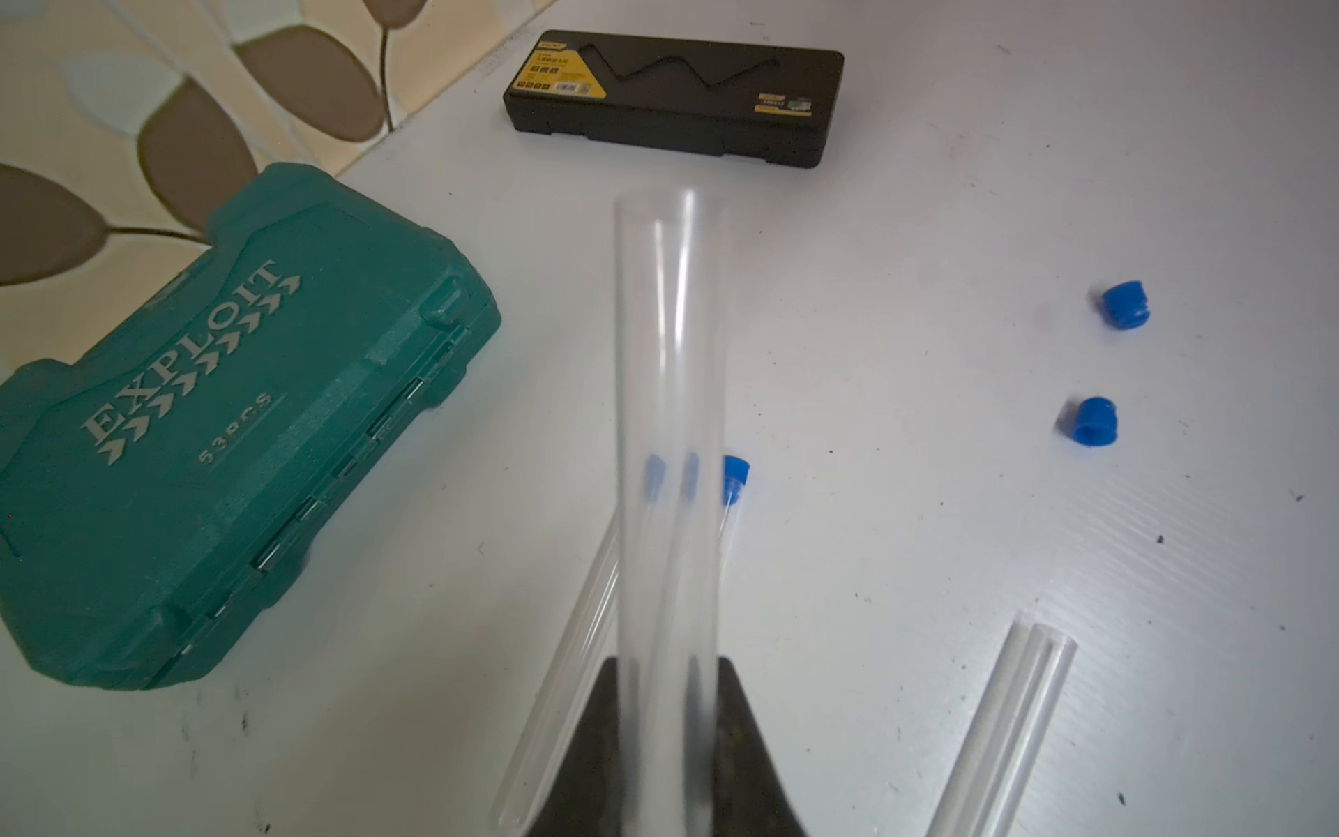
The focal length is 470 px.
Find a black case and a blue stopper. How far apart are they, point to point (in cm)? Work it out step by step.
Black case: at (704, 97), depth: about 32.8 cm
Blue stopper: at (1127, 300), depth: about 24.6 cm
Gap in the image plane: about 26.6 cm
Depth gap = 32.8 - 24.6 = 8.2 cm
Total distance = sqrt(gap in the image plane^2 + depth gap^2) = sqrt(26.6^2 + 8.2^2) = 27.8 cm
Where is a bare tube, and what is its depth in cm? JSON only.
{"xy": [992, 768], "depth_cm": 18.2}
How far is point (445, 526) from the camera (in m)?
0.244
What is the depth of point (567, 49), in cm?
36.8
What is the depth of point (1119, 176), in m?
0.293
